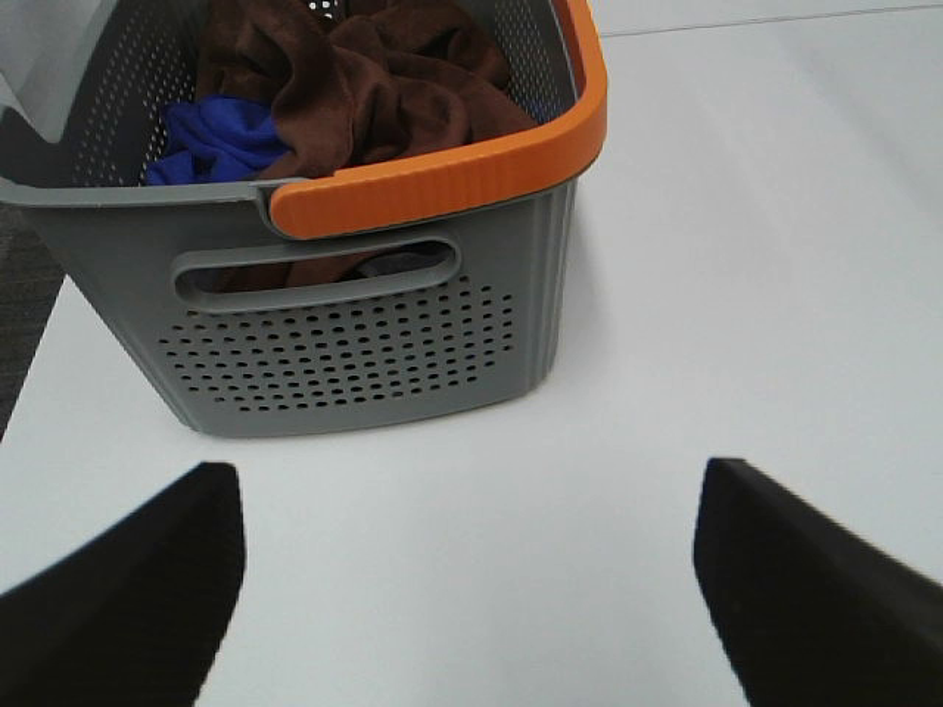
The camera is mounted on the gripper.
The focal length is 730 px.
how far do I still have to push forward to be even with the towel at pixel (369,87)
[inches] 13.9 in
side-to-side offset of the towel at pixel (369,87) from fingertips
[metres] Left 0.054 m
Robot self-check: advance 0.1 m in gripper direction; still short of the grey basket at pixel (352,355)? Yep
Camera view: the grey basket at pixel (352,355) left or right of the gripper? Left
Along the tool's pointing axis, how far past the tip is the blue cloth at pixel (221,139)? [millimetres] 377 mm
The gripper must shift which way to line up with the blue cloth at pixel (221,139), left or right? Left
